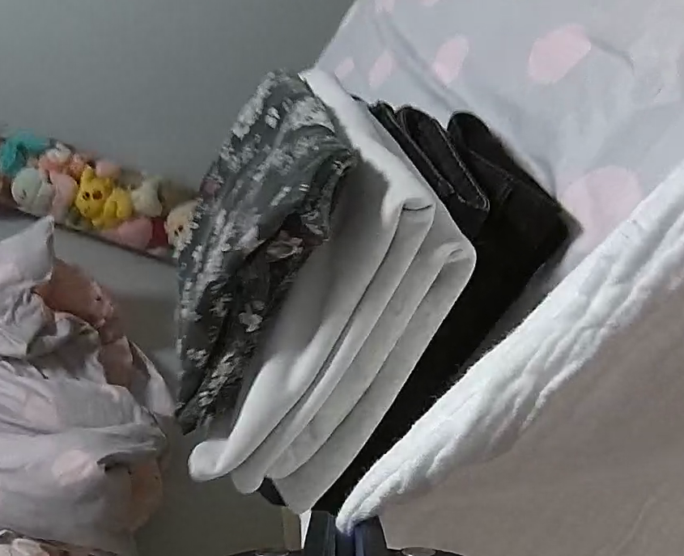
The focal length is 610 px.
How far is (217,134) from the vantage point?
1.931 m

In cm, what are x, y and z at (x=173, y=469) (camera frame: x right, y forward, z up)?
(-42.3, 140.4, -46.6)

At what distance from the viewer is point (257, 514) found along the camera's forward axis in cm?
144.4

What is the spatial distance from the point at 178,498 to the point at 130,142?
45.83 inches

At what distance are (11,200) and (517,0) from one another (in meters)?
1.703

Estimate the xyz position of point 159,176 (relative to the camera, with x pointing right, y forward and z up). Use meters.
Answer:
(-0.613, 1.977, 0.358)

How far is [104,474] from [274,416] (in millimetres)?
656

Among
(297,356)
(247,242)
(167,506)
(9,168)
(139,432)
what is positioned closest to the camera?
(247,242)

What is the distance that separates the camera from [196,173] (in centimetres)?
200.6

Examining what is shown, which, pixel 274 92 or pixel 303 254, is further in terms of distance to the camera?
pixel 274 92

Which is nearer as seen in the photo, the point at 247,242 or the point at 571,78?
the point at 247,242

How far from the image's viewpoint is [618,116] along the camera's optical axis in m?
0.395

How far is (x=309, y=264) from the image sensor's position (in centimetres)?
34.3

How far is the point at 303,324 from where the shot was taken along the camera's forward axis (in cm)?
35.6

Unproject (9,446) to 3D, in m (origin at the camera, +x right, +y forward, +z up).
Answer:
(-0.581, 0.902, -0.269)

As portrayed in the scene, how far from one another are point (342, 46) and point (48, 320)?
92.5 centimetres

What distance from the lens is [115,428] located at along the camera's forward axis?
101.1cm

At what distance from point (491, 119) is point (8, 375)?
1154 mm

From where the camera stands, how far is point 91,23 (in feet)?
5.344

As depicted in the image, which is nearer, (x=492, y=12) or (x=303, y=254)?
(x=303, y=254)

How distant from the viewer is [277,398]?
1.226ft

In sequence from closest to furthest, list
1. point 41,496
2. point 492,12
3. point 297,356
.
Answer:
point 297,356 < point 492,12 < point 41,496

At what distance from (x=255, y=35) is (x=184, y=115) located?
1.140ft
